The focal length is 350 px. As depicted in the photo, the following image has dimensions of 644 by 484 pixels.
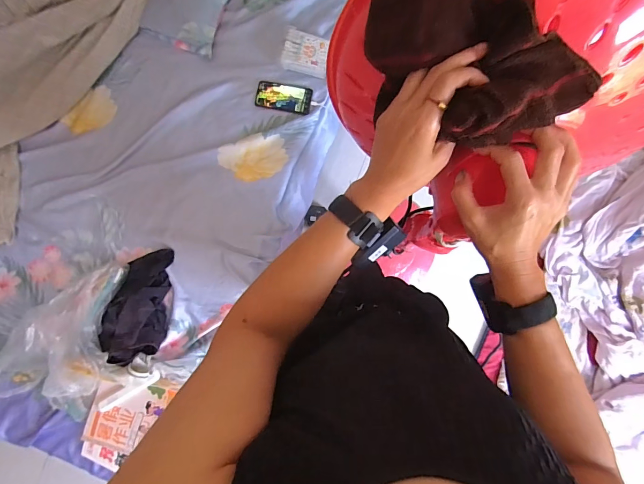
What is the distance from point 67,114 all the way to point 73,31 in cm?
24.2

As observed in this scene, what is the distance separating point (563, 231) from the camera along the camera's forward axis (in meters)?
1.361

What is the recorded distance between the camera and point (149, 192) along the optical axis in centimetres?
111.0

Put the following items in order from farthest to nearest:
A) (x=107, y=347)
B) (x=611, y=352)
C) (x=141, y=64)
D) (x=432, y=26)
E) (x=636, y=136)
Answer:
(x=611, y=352) → (x=141, y=64) → (x=107, y=347) → (x=636, y=136) → (x=432, y=26)

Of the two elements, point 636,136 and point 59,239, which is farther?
point 59,239

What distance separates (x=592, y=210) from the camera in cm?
135.9

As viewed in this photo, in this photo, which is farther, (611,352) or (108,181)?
(611,352)

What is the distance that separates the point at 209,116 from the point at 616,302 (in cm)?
160.6

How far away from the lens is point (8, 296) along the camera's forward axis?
1.106 meters

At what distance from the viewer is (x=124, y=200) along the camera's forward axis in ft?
3.620

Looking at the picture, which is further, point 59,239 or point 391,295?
point 59,239

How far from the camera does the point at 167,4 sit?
1.033m

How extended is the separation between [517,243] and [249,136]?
880mm

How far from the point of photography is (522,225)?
1.110 feet

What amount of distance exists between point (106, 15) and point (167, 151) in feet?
1.394

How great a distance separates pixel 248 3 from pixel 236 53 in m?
0.161

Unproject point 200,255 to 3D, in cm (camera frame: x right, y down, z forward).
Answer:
(-37.0, 4.0, 106.3)

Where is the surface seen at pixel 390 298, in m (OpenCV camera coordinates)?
(0.099, 0.082, 0.507)

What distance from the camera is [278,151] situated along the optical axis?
1037mm

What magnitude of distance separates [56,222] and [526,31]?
1.281 metres

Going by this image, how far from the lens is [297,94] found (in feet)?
3.444

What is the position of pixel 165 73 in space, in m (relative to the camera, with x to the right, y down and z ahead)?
(-0.489, -0.524, 1.086)

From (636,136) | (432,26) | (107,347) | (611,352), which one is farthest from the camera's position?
(611,352)
